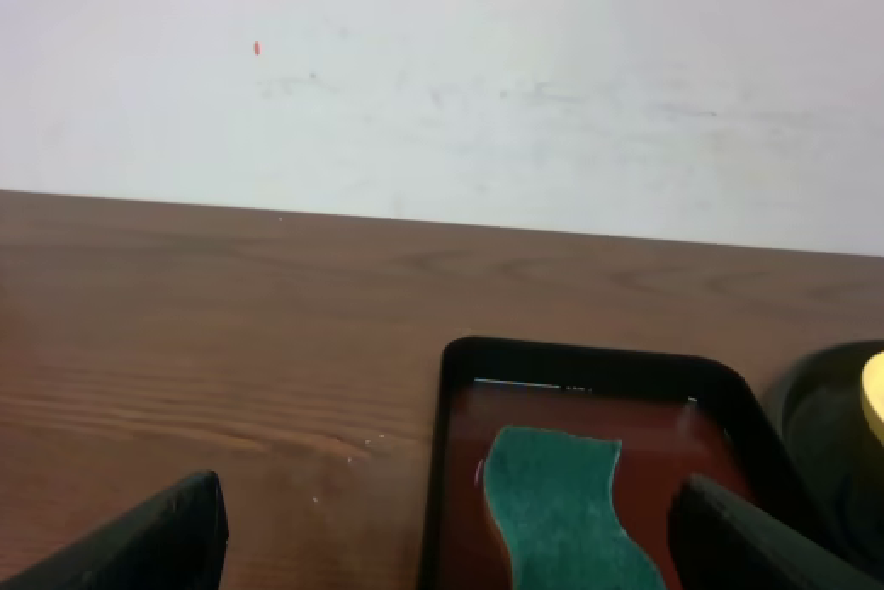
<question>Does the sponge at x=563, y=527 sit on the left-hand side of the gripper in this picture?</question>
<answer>nope</answer>
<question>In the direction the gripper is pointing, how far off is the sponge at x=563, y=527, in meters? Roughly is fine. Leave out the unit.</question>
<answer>0.11</answer>
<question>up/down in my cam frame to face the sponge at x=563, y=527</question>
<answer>down</answer>
